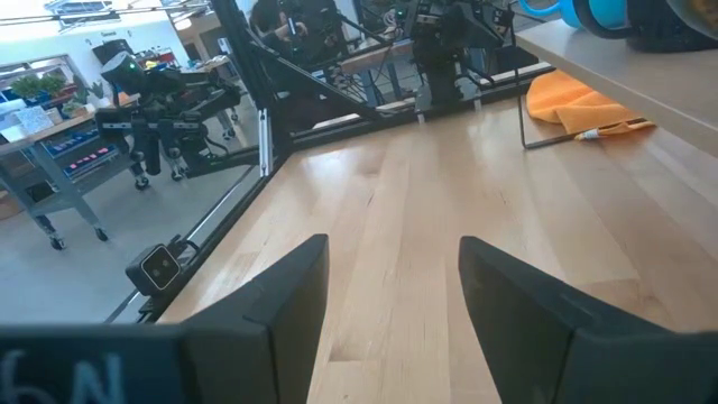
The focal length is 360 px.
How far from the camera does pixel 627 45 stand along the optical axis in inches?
9.73

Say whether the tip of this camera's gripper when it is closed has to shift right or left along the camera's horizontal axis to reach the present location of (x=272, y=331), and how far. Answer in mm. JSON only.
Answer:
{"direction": "left", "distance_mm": 26}

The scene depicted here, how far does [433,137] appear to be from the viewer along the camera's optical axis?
627 mm

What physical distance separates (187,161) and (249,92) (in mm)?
316

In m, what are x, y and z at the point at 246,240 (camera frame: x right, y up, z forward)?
(-0.166, -0.055, 0.522)

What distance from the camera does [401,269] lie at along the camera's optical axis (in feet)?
1.160

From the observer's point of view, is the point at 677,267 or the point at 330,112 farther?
the point at 330,112

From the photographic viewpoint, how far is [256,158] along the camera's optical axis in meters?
0.870

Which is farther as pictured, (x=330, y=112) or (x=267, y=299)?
(x=330, y=112)

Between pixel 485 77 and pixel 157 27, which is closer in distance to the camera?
pixel 485 77

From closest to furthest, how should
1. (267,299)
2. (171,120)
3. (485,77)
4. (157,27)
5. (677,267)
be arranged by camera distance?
(267,299) < (677,267) < (485,77) < (171,120) < (157,27)

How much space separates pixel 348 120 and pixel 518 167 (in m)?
0.427

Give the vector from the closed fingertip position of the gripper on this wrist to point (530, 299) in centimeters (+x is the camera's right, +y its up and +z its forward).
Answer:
(2.2, 0.0, -4.0)

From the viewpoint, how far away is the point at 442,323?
0.916ft

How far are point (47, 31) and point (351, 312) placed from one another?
174.62 inches

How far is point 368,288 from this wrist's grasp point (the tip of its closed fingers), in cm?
24.4

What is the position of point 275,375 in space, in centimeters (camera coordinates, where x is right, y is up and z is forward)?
(-1.5, -3.1, 6.5)

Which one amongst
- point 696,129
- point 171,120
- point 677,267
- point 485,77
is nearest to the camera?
point 696,129

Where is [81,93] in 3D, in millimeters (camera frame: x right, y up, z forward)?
(-2311, 901, 2958)

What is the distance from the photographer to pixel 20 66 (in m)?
3.157

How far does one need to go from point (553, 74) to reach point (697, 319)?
1.767ft

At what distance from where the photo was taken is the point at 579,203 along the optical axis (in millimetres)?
350

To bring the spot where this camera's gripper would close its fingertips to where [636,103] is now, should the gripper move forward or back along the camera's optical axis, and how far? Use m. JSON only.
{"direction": "forward", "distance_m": 0.068}

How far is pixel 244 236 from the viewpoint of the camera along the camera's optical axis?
538 mm

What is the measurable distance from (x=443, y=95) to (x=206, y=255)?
1.678ft

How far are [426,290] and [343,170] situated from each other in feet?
1.167

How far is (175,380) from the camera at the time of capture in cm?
3.8
